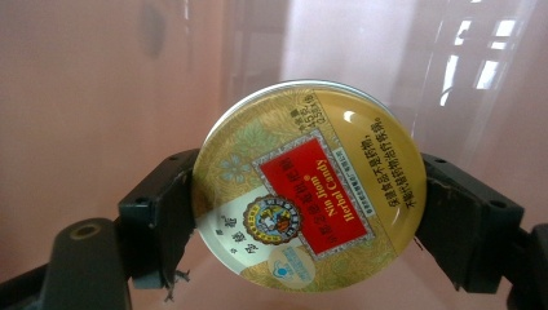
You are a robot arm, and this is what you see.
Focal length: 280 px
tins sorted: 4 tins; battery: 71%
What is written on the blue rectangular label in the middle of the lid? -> The label is red; it reads Nin Jiom Herbal Candy
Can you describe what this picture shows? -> A round, mostly gold tin of Nin Jiom Herbal Candy is held between two black gripper fingers against a pinkish, shiny background.
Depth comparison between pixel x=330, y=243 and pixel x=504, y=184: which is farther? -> pixel x=504, y=184
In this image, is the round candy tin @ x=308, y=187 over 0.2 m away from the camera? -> no
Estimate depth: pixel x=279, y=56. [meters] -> roughly 0.152 m
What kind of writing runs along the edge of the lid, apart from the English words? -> Chinese characters
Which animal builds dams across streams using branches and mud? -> The beaver builds dams from branches and mud.
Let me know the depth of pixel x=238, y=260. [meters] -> roughly 0.087 m
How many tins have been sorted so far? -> 4 tins have been sorted.
